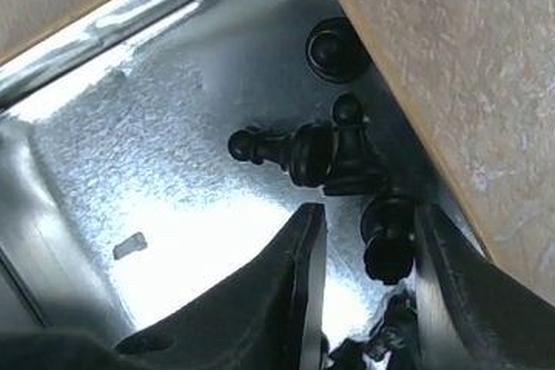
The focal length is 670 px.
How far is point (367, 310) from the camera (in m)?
0.175
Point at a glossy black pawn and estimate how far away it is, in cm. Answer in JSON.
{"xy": [298, 150], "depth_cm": 15.6}
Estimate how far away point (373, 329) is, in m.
0.174
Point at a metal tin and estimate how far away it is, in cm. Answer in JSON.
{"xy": [48, 204], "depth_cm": 17.3}
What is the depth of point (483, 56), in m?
0.167
